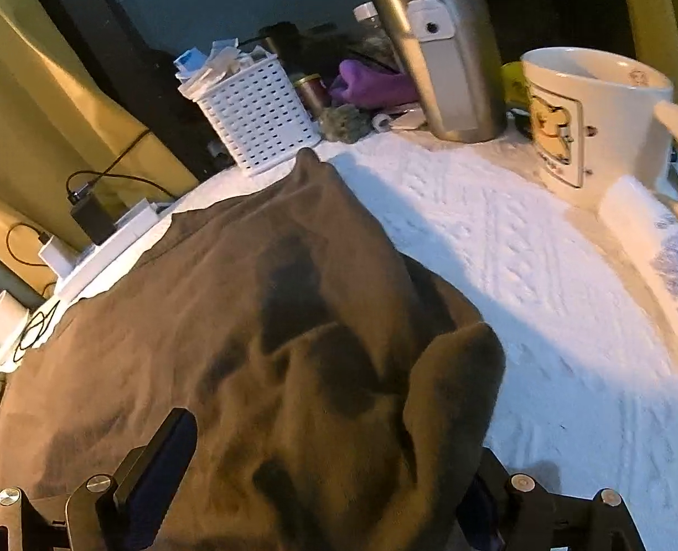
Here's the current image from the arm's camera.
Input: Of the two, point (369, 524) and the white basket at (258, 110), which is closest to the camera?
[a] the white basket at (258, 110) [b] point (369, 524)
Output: b
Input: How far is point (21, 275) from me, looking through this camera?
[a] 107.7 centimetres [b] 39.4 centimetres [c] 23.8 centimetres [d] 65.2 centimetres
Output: b
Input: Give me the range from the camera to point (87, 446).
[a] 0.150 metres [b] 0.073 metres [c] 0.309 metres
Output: a
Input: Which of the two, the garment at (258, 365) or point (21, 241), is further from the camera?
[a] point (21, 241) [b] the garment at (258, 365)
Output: a
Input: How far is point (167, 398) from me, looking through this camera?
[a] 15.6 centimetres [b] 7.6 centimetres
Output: a
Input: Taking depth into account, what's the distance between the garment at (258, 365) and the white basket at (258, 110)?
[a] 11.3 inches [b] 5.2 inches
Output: a
